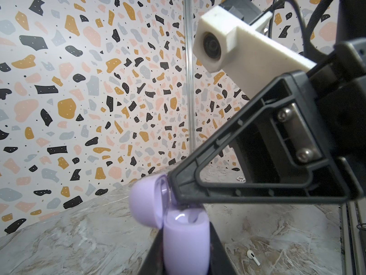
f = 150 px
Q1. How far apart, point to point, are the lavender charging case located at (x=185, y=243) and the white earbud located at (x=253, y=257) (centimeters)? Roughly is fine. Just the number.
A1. 38

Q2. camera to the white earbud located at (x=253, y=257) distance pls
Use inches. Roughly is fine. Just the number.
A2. 13

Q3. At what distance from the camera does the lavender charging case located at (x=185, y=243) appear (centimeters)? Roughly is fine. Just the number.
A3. 6

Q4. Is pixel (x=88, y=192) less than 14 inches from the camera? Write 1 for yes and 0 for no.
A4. 0

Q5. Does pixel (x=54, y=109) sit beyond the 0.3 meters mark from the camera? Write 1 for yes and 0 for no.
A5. 1

